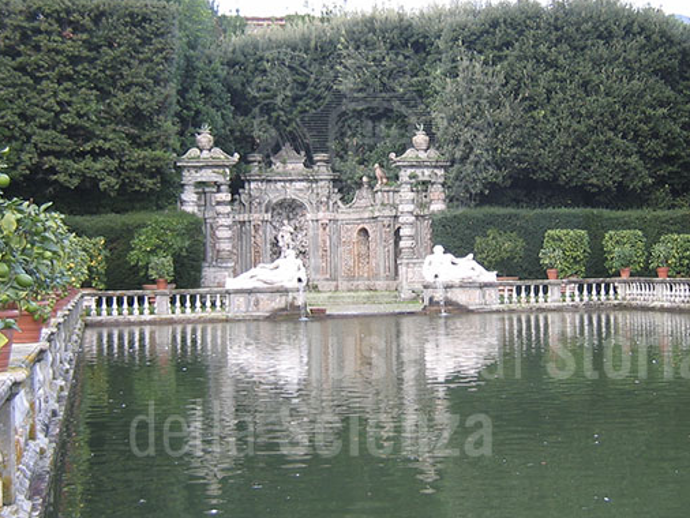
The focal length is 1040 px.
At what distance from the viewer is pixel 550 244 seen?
27.3 meters

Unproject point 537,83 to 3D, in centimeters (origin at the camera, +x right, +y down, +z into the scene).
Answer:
(550, -500, 2936)

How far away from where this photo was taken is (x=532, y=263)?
28.2m

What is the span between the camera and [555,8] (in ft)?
99.1

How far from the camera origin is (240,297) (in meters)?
24.0

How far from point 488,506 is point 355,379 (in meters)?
5.76

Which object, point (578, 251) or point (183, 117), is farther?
point (183, 117)

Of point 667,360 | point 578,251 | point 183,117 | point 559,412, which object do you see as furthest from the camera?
point 183,117

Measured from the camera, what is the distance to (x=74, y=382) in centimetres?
1259

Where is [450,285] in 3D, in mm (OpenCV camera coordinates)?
(2480, 623, 24312)

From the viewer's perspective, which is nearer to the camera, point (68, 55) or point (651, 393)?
point (651, 393)

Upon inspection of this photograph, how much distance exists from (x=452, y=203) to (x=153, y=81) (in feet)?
29.7

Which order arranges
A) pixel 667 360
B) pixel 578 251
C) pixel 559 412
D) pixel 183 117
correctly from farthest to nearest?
pixel 183 117, pixel 578 251, pixel 667 360, pixel 559 412

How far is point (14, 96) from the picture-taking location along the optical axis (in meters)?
27.1

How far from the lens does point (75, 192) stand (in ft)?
93.1

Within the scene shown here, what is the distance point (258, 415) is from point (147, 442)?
1287mm

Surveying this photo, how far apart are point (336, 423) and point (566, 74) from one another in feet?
74.0

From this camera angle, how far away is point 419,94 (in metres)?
33.2

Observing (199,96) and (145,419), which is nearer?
(145,419)

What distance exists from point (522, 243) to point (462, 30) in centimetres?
721

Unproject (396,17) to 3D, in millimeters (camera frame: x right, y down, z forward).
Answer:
(1649, -7789, 33417)

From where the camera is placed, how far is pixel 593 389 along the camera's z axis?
10380 millimetres

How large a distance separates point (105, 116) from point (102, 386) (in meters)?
17.1
